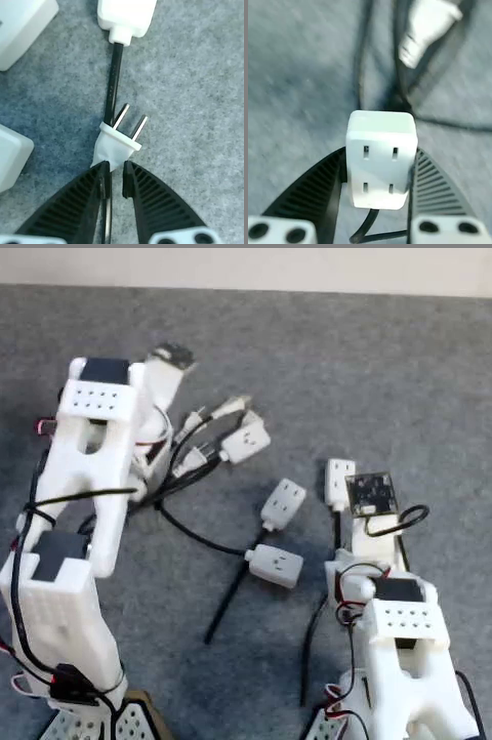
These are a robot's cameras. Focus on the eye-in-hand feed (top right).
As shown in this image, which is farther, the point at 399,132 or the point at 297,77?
the point at 297,77

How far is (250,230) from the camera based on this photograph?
7.3cm

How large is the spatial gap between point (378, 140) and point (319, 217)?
43 mm

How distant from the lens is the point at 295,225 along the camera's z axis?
0.07 meters

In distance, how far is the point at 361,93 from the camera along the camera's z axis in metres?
0.17

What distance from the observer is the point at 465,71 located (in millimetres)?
162

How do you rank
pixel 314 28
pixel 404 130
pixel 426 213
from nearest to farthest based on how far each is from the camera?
pixel 426 213, pixel 404 130, pixel 314 28

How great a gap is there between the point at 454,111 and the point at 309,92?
0.364 feet

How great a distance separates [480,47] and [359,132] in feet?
0.34

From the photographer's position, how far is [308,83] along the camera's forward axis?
0.17 m

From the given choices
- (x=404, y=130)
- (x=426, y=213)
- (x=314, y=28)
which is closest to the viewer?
(x=426, y=213)

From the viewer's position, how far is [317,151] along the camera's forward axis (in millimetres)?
196

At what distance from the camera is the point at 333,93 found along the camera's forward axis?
17.5 centimetres

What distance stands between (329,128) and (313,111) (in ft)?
0.06

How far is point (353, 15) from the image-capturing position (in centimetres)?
15.2

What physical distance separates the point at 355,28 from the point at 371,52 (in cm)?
1.9

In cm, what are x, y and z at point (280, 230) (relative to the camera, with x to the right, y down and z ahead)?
(-2.8, 3.4, 7.2)

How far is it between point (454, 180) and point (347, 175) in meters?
0.11

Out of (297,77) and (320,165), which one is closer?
(320,165)

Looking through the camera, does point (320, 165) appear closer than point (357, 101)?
Yes

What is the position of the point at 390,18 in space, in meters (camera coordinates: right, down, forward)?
(0.013, -0.068, 0.151)

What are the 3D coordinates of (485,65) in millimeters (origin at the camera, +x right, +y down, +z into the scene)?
(79, -39, 159)

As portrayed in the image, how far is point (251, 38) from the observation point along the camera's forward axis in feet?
0.53
